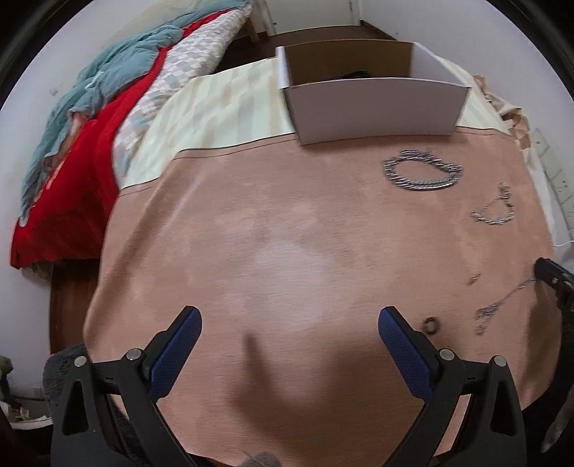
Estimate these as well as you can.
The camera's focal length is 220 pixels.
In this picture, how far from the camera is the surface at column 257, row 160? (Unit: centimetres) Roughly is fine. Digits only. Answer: 21
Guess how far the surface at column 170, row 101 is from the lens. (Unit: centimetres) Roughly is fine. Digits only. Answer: 31
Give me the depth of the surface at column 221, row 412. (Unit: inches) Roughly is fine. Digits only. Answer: 5
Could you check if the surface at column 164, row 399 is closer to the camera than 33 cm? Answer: yep
